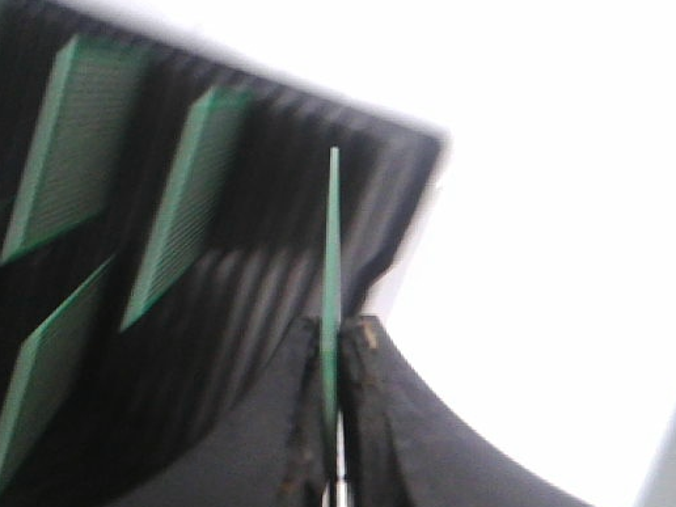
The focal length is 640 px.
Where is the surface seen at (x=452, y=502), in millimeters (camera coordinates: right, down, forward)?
(11, 24, 64)

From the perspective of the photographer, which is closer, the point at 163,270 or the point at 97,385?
the point at 163,270

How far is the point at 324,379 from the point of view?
4.15 inches

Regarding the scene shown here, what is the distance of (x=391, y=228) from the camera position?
0.243 m

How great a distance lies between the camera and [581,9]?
0.757 feet

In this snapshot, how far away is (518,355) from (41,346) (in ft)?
0.536

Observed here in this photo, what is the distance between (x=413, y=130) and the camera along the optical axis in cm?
24.0

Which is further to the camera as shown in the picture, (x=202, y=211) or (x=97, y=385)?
(x=97, y=385)

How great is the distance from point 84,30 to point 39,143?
9.7 centimetres

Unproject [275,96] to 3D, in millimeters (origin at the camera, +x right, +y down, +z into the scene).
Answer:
(-23, -58, 234)

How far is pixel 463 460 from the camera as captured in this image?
7.4 centimetres

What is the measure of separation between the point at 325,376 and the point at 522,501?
46mm

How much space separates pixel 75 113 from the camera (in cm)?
19.8

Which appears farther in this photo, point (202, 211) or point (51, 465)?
point (51, 465)

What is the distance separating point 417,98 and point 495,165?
0.040 metres

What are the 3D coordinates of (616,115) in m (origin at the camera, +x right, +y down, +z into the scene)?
(0.099, -0.049, 0.228)

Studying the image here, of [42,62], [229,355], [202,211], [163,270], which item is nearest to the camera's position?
[163,270]

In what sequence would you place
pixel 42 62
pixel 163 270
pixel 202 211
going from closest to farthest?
pixel 163 270 → pixel 202 211 → pixel 42 62

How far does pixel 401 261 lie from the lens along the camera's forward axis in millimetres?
251

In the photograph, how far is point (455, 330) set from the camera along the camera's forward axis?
246mm

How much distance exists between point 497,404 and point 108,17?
0.217 metres

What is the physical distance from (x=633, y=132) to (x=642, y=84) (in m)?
0.017

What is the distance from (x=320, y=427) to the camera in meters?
0.093
